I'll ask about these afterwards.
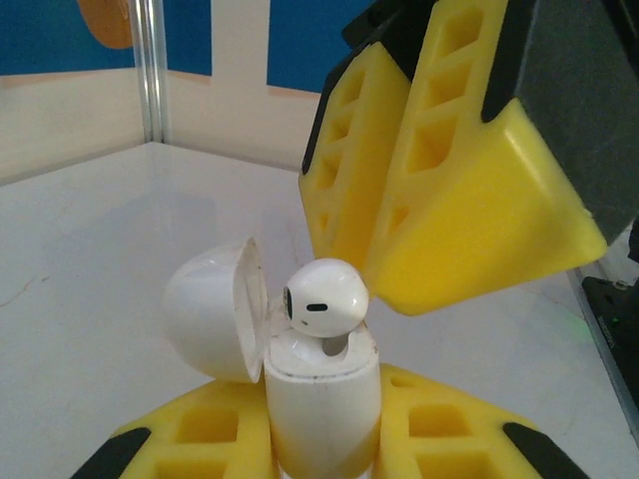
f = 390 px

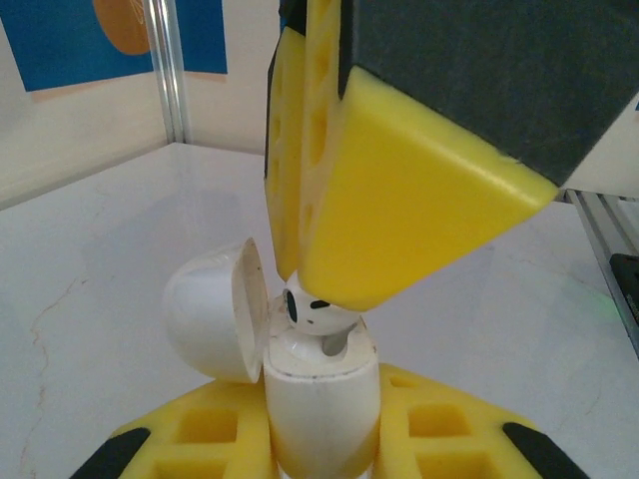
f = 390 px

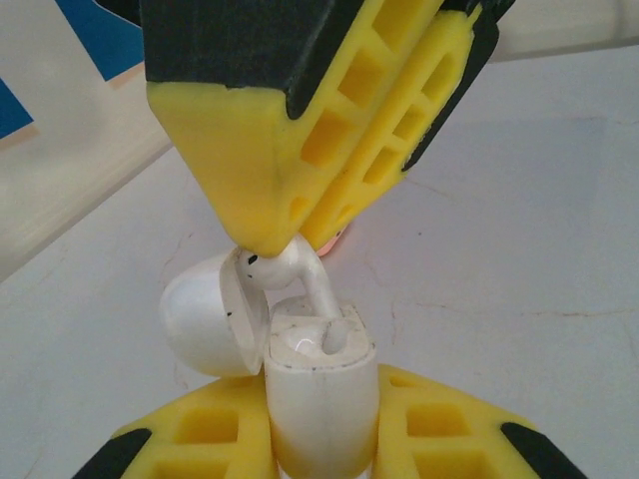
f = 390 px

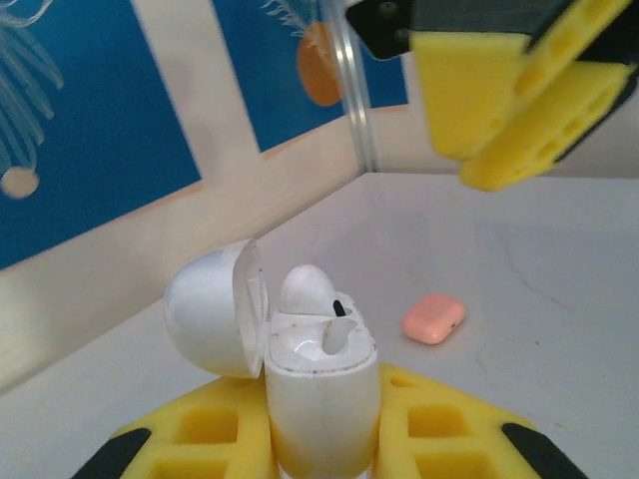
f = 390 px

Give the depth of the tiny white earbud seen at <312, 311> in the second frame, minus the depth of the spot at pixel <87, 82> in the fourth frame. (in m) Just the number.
-0.446
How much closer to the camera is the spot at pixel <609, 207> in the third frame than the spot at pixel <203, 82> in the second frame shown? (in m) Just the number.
0.465
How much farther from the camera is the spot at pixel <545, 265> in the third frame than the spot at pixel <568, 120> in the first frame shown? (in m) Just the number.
0.208
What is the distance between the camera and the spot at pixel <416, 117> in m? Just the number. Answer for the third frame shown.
0.090
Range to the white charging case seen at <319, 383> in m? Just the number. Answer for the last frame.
0.060
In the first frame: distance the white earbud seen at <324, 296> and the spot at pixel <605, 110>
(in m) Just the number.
0.057
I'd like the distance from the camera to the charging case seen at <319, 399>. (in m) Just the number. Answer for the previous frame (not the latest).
0.060
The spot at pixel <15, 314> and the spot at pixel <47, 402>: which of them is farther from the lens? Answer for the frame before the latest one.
spot at pixel <15, 314>
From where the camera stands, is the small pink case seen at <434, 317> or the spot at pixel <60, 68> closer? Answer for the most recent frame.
small pink case seen at <434, 317>
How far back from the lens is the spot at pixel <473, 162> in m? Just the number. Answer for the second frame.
0.052
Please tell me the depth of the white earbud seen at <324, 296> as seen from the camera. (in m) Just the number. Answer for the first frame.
0.064
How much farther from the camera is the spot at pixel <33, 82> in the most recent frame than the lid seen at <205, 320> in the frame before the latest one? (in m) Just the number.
0.414
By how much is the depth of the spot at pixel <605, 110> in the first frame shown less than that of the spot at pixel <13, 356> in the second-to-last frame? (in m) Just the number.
0.292
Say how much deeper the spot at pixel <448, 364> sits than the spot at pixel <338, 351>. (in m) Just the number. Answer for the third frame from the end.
0.231
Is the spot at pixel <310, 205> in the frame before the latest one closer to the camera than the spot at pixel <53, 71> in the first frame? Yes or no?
Yes
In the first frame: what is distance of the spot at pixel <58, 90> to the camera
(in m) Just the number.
0.588
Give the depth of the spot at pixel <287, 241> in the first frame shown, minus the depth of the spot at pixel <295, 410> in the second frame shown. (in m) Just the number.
0.396
